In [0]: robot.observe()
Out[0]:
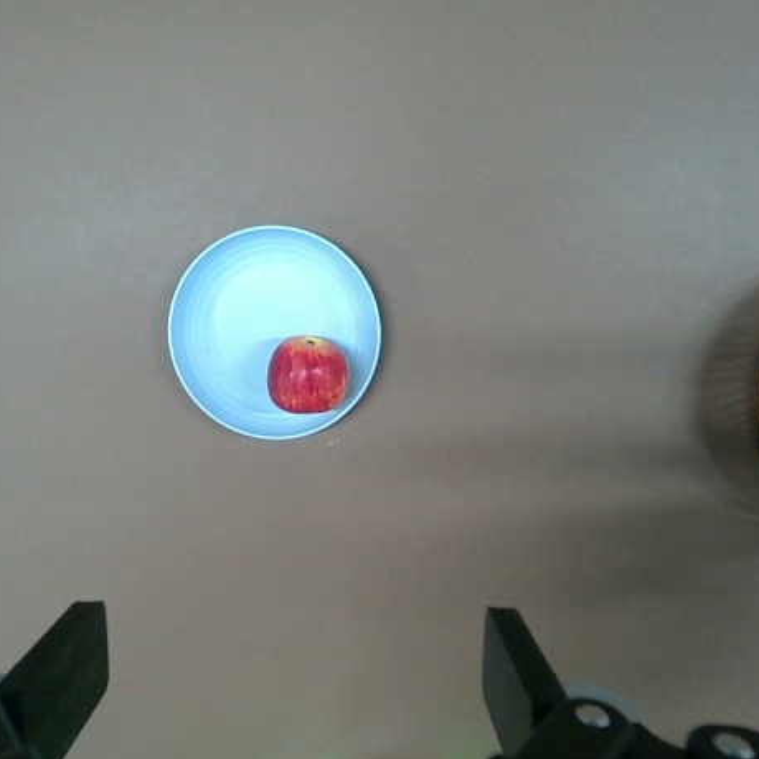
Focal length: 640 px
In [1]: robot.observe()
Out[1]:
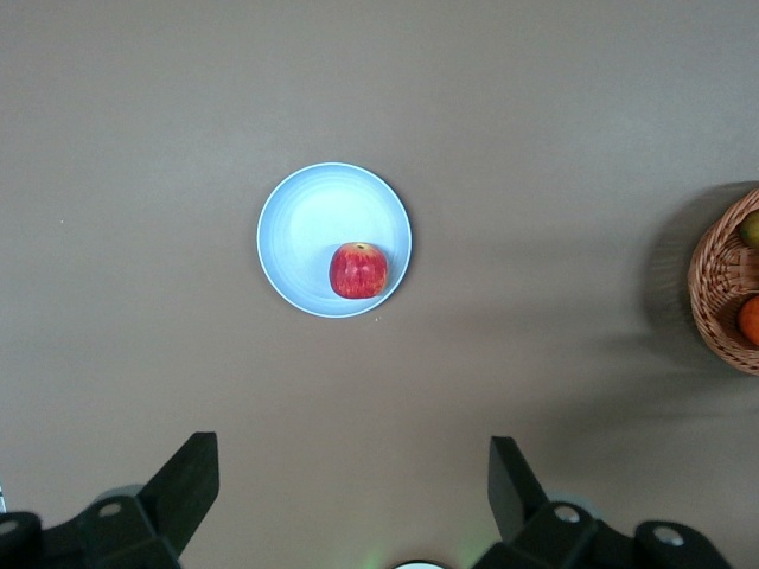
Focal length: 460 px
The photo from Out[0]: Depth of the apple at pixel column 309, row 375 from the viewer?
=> About 22.0 in.
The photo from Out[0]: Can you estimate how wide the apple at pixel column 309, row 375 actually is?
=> About 2.8 in.
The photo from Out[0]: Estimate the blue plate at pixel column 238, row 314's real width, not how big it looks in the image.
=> About 7.9 in.
